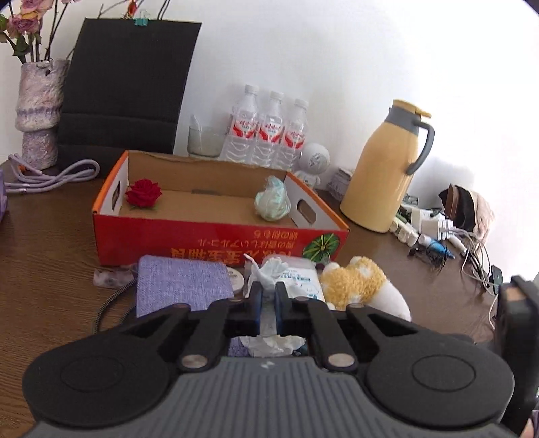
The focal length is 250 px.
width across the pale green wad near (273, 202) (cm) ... 6.5
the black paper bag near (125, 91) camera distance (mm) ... 362
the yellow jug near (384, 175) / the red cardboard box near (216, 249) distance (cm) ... 41.6
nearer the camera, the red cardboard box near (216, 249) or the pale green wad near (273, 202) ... red cardboard box
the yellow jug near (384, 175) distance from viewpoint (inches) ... 20.2
